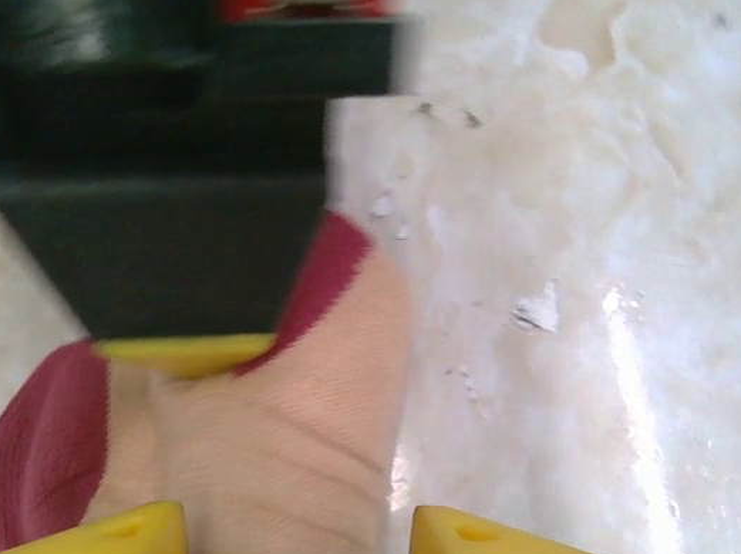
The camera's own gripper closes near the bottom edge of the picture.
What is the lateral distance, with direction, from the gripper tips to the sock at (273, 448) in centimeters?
Left: 0.5 cm
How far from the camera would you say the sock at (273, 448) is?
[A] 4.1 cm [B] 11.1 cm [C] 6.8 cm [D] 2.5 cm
[B]
